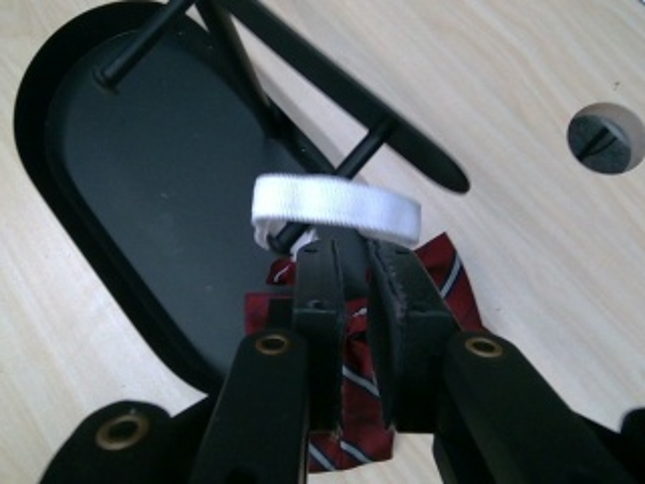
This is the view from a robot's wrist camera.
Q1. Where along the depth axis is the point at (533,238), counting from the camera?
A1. Roughly 28.2 centimetres

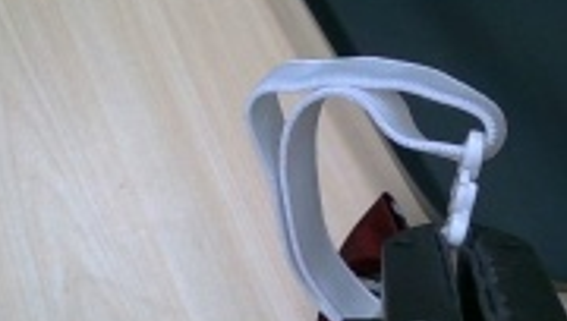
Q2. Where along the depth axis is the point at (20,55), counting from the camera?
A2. Roughly 33.5 centimetres

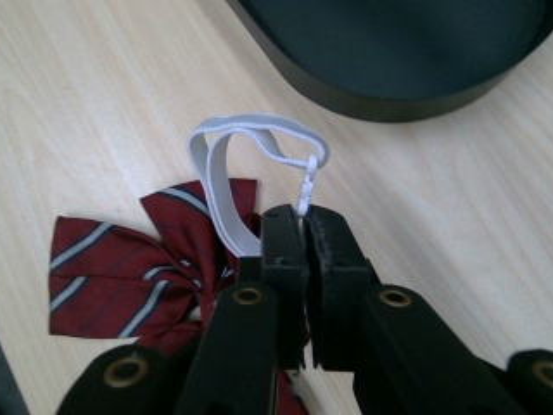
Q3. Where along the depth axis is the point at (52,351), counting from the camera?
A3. Roughly 19.8 centimetres

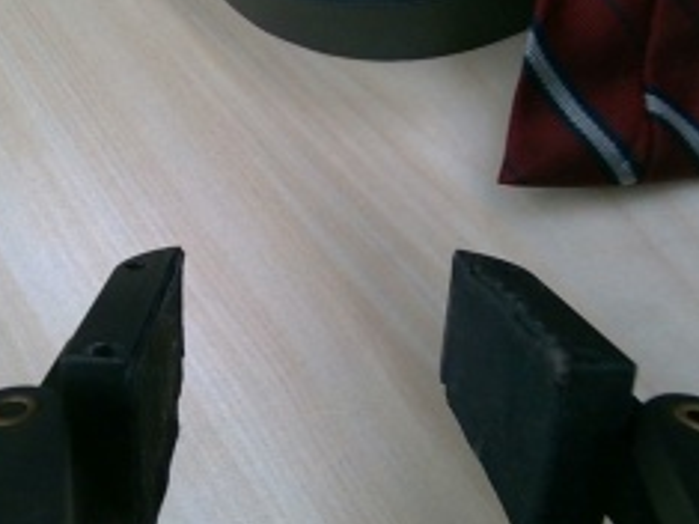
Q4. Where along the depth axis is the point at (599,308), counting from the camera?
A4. Roughly 16.8 centimetres

